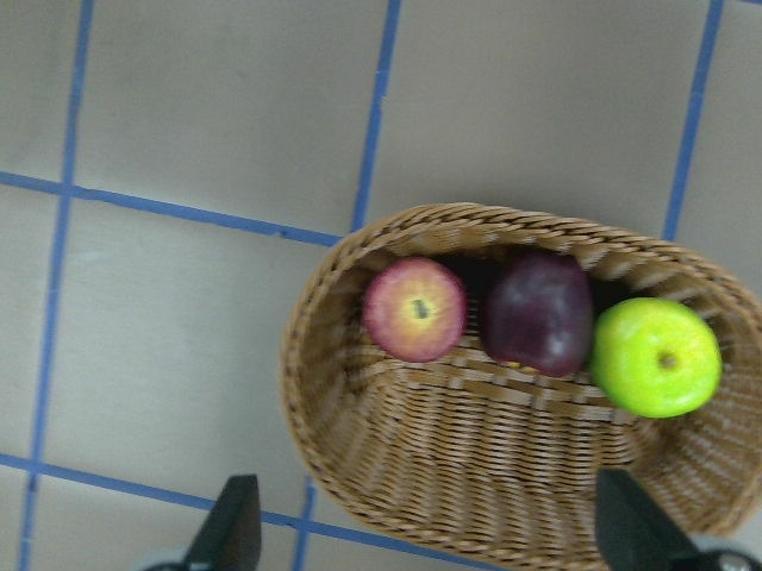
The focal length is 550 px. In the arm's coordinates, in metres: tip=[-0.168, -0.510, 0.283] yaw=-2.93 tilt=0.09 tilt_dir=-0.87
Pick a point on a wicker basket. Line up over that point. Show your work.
Wicker basket: pixel (464, 455)
Where the gripper would land: (417, 364)
Gap right in the picture ≈ 0.036 m
Gap up in the picture ≈ -0.081 m
Picture right, in the arm's axes = (cos(yaw), sin(yaw)) = (cos(-2.93), sin(-2.93)) = (-0.978, -0.210)
Picture up, in the arm's axes = (-sin(yaw), cos(yaw)) = (0.210, -0.978)
Move = gap right * picture right + gap up * picture up = 0.036 * (-0.978, -0.210) + (-0.081) * (0.210, -0.978) = (-0.052, 0.072) m
Target = tip + move = (-0.168, -0.510) + (-0.052, 0.072) = (-0.220, -0.438) m
Length of the move = sqrt((-0.052)^2 + 0.072^2) = 0.089 m
Lined up already (within 0.02 m)? 0.089 >= 0.02, so no
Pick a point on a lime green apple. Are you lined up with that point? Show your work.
Lime green apple: pixel (655, 359)
Where the gripper would land: (417, 364)
Gap right in the picture ≈ 0.151 m
Gap up in the picture ≈ 0.002 m
Picture right, in the arm's axes = (cos(yaw), sin(yaw)) = (cos(-2.93), sin(-2.93)) = (-0.978, -0.210)
Picture up, in the arm's axes = (-sin(yaw), cos(yaw)) = (0.210, -0.978)
Move = gap right * picture right + gap up * picture up = 0.151 * (-0.978, -0.210) + 0.002 * (0.210, -0.978) = (-0.147, -0.034) m
Target = tip + move = (-0.168, -0.510) + (-0.147, -0.034) = (-0.315, -0.544) m
Length of the move = sqrt((-0.147)^2 + (-0.034)^2) = 0.151 m
Lined up (within 0.02 m)? 0.151 >= 0.02, so no
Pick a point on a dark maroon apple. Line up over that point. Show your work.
Dark maroon apple: pixel (538, 303)
Where the gripper would land: (417, 364)
Gap right in the picture ≈ 0.078 m
Gap up in the picture ≈ 0.039 m
Picture right, in the arm's axes = (cos(yaw), sin(yaw)) = (cos(-2.93), sin(-2.93)) = (-0.978, -0.210)
Picture up, in the arm's axes = (-sin(yaw), cos(yaw)) = (0.210, -0.978)
Move = gap right * picture right + gap up * picture up = 0.078 * (-0.978, -0.210) + 0.039 * (0.210, -0.978) = (-0.068, -0.055) m
Target = tip + move = (-0.168, -0.510) + (-0.068, -0.055) = (-0.236, -0.565) m
Length of the move = sqrt((-0.068)^2 + (-0.055)^2) = 0.087 m
Lined up already (within 0.02 m)? 0.087 >= 0.02, so no
